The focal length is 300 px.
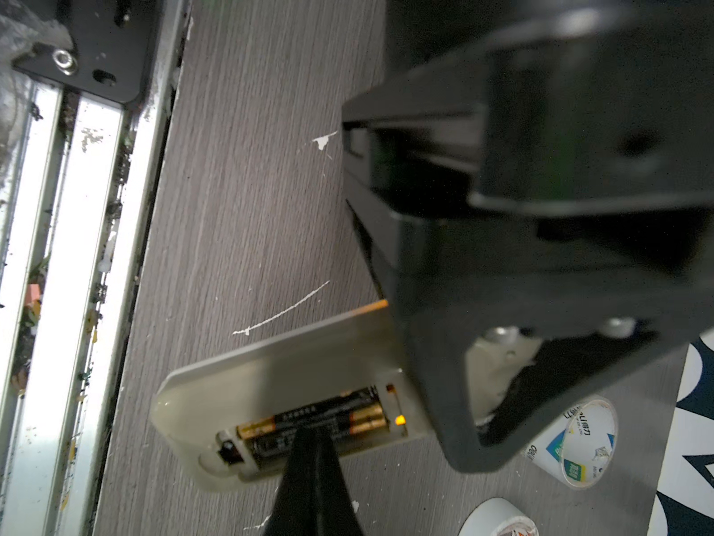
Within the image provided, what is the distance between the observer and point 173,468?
0.185 m

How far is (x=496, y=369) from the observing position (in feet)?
0.298

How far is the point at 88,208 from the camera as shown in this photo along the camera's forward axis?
156mm

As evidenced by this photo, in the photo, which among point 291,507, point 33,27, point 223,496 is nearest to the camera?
point 291,507

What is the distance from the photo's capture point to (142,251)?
173 millimetres

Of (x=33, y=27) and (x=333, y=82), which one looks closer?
(x=33, y=27)

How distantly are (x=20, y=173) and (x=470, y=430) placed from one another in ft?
0.782

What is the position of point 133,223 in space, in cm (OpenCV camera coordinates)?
(-13.9, -2.6, 16.8)

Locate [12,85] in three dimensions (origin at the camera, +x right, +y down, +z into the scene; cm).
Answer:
(-18.2, -9.1, 13.3)

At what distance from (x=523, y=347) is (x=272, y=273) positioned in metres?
0.163

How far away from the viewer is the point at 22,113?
137 mm

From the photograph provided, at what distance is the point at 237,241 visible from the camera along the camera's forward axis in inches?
7.78

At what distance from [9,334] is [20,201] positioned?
0.230ft

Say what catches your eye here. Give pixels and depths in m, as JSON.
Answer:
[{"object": "remote control", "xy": [274, 376], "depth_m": 0.085}, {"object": "counter", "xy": [251, 208], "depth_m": 0.201}, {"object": "batteries", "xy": [320, 416], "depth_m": 0.091}]

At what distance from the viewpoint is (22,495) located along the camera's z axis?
0.476 ft

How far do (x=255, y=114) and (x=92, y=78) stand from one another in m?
0.092

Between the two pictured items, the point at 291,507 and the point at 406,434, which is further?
the point at 406,434

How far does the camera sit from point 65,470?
156 mm
